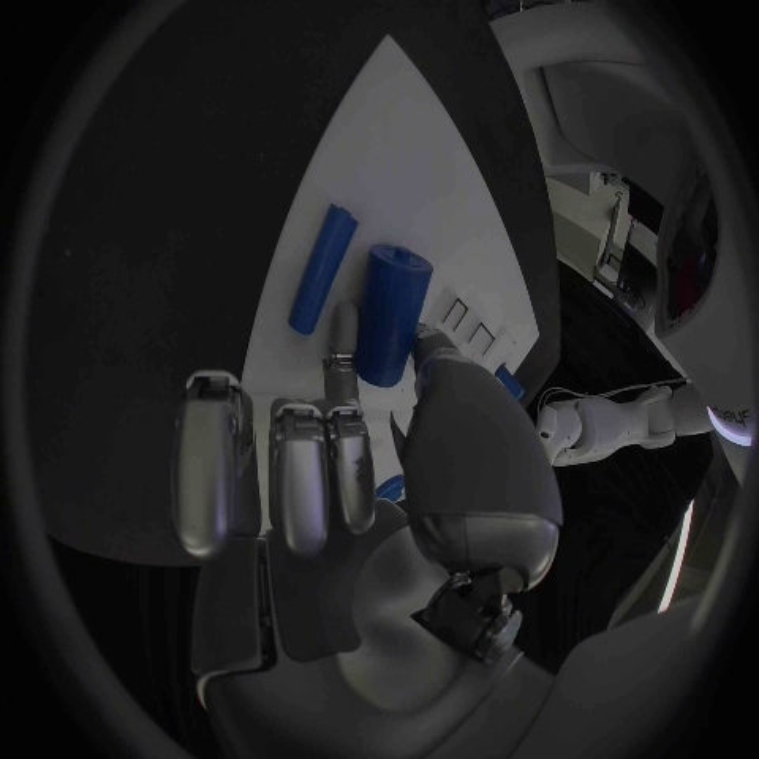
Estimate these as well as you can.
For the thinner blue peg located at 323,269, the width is 1.3 cm.
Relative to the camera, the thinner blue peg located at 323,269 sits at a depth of 9.0 cm.
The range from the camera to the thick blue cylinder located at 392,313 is 10.4 cm.
